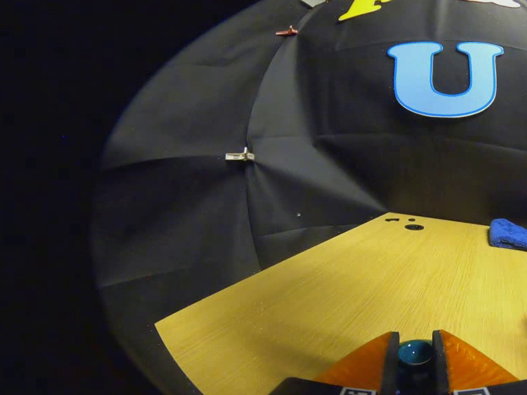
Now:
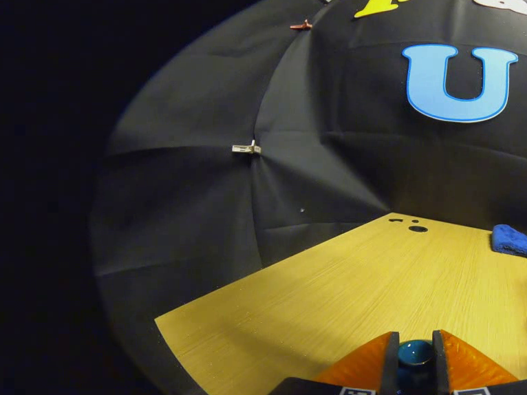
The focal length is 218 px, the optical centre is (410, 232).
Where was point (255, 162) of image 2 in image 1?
[249, 169]
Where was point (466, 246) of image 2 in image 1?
[463, 242]
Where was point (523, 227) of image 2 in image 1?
[521, 220]
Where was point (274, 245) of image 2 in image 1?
[272, 250]
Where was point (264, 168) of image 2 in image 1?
[258, 174]
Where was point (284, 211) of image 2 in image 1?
[280, 216]
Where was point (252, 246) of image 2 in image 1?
[250, 252]
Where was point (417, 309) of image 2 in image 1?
[410, 307]
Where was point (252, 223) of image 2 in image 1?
[250, 230]
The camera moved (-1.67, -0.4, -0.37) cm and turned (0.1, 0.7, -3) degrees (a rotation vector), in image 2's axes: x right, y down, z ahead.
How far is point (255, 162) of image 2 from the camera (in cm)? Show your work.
Match in image 1: (249, 169)
Lens distortion: too large to triangulate
Depth ≈ 51.5 cm
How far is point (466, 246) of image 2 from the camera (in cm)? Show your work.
Match in image 1: (463, 242)
Lens distortion: small
With the camera's turn undone = (463, 242) rotated by (-0.1, -0.7, 3) degrees = (460, 245)
Shift in x = 460 - 466 = -6 px, too small to triangulate
Depth ≈ 51.5 cm
